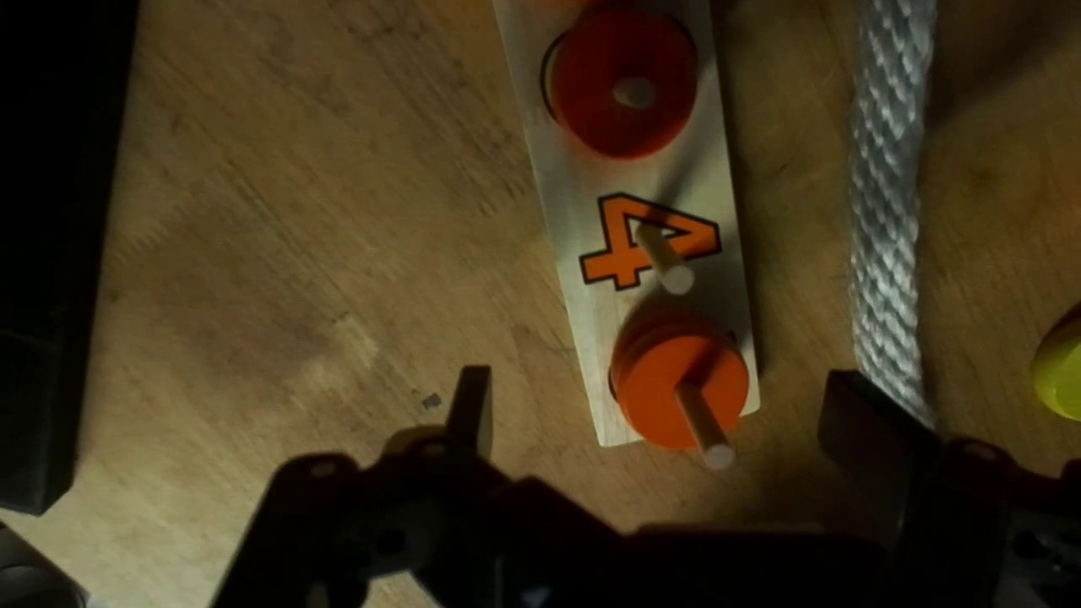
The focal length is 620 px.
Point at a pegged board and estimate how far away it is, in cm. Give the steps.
Pixel: (665, 188)
Edge pixels: (547, 224), (731, 181)
Apparent size = sqrt((731 - 547)^2 + (224 - 181)^2) = 189 px
Actual size: about 5.2 cm
Distance from the camera = focal length * actual size / apparent size = 620 * 5.2 / 189 = 17.1 cm
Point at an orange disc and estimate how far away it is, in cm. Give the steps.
Pixel: (625, 45)
Edge pixels: (550, 68), (694, 97)
Apparent size = sqrt((694 - 550)^2 + (97 - 68)^2) = 147 px
Actual size: about 3.6 cm
Distance from the camera = focal length * actual size / apparent size = 620 * 3.6 / 147 = 15.2 cm
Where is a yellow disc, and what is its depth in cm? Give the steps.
Pixel: (1056, 364)
Edge pixels: (1056, 328), (1056, 412)
Apparent size = 412 - 328 = 84 px
Actual size: about 2.8 cm
Distance from the camera = focal length * actual size / apparent size = 620 * 2.8 / 84 = 20.7 cm
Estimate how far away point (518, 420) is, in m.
0.206
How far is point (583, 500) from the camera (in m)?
0.218
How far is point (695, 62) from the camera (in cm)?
15.2
